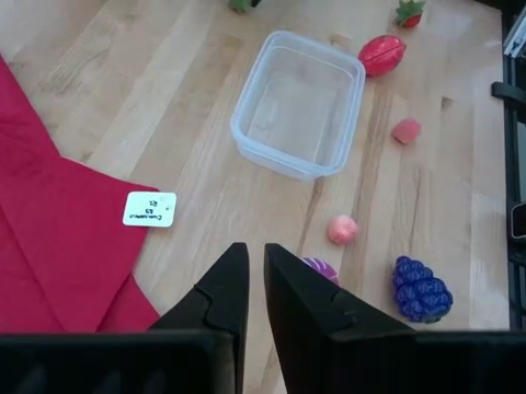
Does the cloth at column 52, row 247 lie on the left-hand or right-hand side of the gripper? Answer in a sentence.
The cloth at column 52, row 247 lies to the gripper's left.
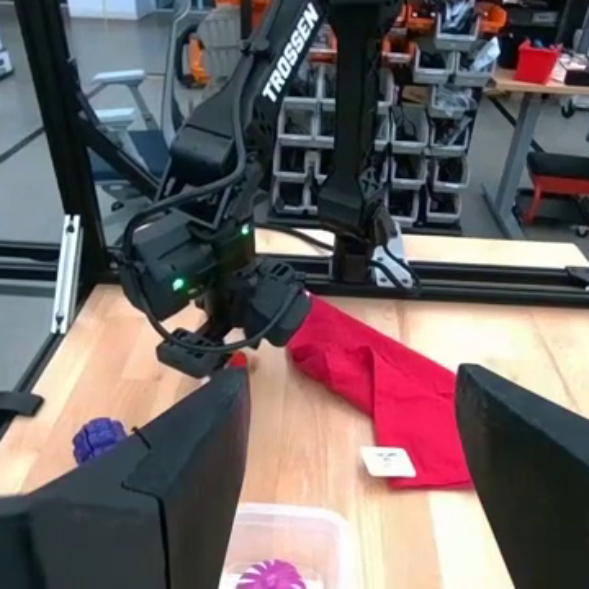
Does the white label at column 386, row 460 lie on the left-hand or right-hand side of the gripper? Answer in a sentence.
The white label at column 386, row 460 lies to the gripper's right.
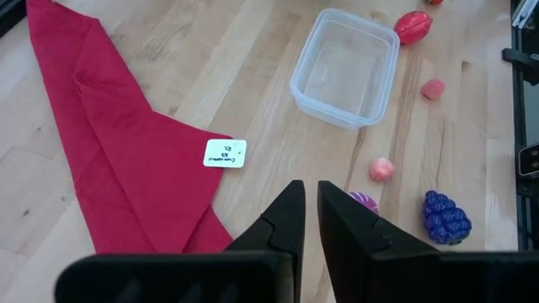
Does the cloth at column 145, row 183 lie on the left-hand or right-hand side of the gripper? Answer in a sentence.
The cloth at column 145, row 183 lies to the gripper's left.
